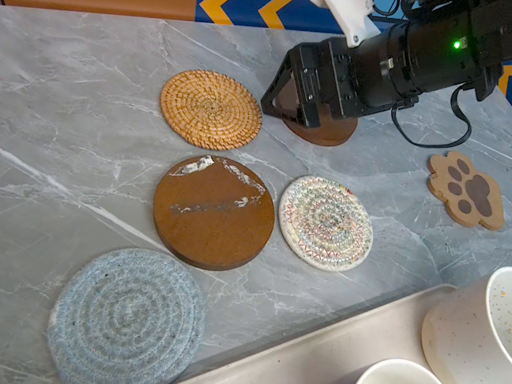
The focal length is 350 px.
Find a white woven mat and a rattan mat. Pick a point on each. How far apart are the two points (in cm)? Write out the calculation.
White woven mat: pixel (324, 222), depth ≈ 36.5 cm
Rattan mat: pixel (211, 109), depth ≈ 38.1 cm
Gap across the image ≈ 16.9 cm
Depth gap = 38.1 − 36.5 = 1.6 cm
Distance = √(gap across the image² + depth gap²) = √(16.9² + 1.6²) = 17.0 cm
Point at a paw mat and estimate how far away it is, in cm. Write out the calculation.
Location: (467, 190)
Edges: (430, 156), (501, 227)
Size in the image = √((501 − 430)² + (227 − 156)²) = 100 px
Real size ≈ 13.1 cm
Distance from the camera = focal length × real size ÷ size in the image = 350 × 13.1 ÷ 100 = 45.9 cm
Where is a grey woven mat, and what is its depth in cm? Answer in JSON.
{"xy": [127, 325], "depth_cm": 26.0}
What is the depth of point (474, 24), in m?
0.237
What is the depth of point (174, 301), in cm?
28.0
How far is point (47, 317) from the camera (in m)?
0.247
